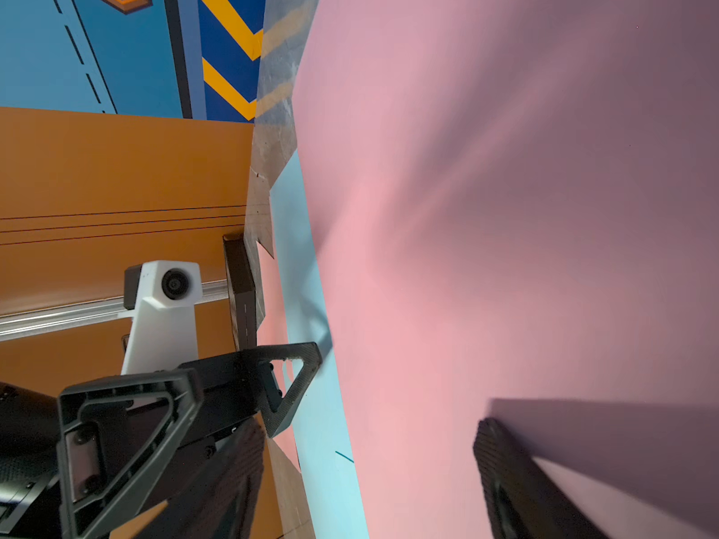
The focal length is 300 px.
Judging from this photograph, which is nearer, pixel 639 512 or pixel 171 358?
pixel 639 512

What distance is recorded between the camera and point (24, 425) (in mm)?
205

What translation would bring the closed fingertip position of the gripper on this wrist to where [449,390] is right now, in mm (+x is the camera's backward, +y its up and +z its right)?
(-17, 7, 30)

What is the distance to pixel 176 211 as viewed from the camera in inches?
21.28

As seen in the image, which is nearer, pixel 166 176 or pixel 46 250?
pixel 166 176

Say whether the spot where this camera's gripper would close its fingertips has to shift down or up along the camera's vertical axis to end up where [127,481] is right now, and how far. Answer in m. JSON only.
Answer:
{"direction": "down", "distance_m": 0.043}

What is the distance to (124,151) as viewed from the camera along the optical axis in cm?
39.8

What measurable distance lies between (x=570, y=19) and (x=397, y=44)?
63 mm

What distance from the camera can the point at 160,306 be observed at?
0.225 meters

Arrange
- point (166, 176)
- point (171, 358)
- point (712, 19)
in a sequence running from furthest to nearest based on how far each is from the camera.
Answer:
point (166, 176) > point (171, 358) > point (712, 19)

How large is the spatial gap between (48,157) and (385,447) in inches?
19.40

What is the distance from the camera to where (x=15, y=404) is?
0.207m

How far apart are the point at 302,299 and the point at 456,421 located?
200 mm

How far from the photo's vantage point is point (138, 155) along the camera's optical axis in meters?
0.408

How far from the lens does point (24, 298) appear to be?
2.185ft

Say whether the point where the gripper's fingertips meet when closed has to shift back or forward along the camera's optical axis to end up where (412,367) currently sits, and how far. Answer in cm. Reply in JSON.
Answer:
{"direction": "forward", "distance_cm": 3.4}

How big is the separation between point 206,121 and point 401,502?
427mm

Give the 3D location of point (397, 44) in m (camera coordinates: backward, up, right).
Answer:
(-0.107, 0.076, 0.014)

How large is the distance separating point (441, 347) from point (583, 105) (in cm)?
8.1

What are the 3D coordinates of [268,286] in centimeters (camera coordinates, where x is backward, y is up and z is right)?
(-45.3, -2.3, -13.4)

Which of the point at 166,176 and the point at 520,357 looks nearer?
the point at 520,357

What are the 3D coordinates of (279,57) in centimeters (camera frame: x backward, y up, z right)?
(-24.9, 16.3, -6.6)

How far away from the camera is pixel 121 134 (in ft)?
1.223

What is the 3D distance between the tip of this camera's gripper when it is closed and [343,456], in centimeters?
16.8

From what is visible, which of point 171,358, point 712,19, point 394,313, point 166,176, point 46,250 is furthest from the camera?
point 46,250

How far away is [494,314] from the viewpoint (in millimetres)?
91

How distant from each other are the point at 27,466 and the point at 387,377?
0.792ft
